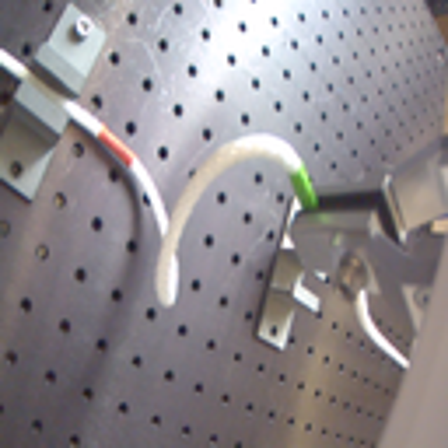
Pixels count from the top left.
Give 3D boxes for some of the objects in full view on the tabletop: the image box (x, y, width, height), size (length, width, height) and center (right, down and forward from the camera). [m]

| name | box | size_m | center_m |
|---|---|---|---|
| metal bracket | [259, 248, 59, 102] | [0.057, 0.033, 0.029] | [0.051, 0.045, 0.275] |

